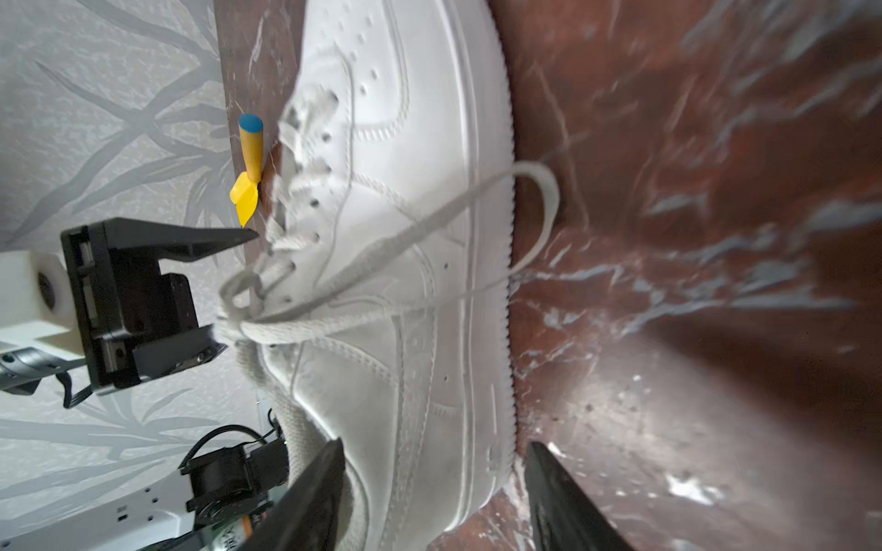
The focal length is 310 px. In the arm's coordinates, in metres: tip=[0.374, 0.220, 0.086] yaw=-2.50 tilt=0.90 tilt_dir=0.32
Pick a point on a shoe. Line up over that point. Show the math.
Shoe: pixel (369, 331)
Going straight down, the gripper lands at: (553, 371)
Error right in the picture ≈ -0.036 m
Error up in the picture ≈ 0.025 m
Picture right, in the arm's axes = (cos(yaw), sin(yaw)) = (cos(-2.50), sin(-2.50)) = (-0.801, -0.598)
Picture up, in the arm's axes = (-sin(yaw), cos(yaw)) = (0.598, -0.801)
Move = error right × picture right + error up × picture up = -0.036 × (-0.801, -0.598) + 0.025 × (0.598, -0.801) = (0.044, 0.002) m
Goal = tip + move = (0.374, 0.220) + (0.044, 0.002) = (0.418, 0.222) m
Length of the move = √(0.044² + 0.002²) = 0.044 m
Lined up before the move (within 0.02 m)? 0.044 ≥ 0.02, so no
